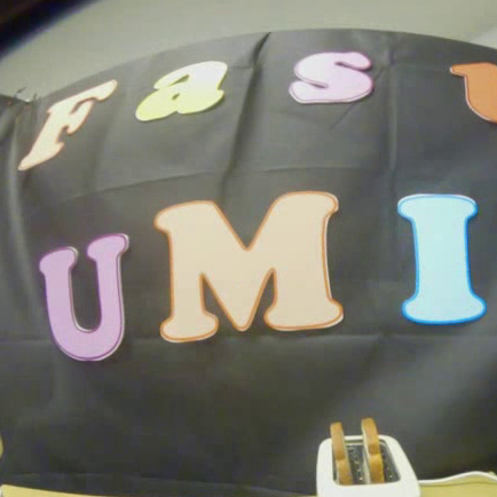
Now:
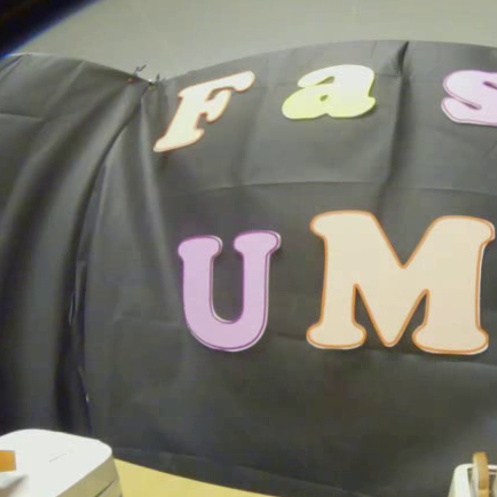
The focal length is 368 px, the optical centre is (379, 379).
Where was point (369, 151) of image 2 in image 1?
[214, 142]
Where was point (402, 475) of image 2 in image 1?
[283, 461]
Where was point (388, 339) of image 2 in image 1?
[241, 323]
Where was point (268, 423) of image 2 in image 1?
[142, 427]
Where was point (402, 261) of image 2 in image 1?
[245, 244]
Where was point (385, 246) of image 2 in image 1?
[227, 232]
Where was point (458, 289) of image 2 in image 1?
[305, 263]
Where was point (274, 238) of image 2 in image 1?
[122, 240]
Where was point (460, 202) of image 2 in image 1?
[303, 178]
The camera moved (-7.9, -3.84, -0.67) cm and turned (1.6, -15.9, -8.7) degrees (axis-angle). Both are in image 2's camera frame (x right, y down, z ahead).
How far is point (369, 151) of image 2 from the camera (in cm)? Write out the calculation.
Match in image 1: (214, 142)
Lens distortion: too large to triangulate
Depth ≈ 66.9 cm
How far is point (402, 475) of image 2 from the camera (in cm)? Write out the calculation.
Match in image 1: (283, 461)
Lens distortion: too large to triangulate
Depth ≈ 81.2 cm
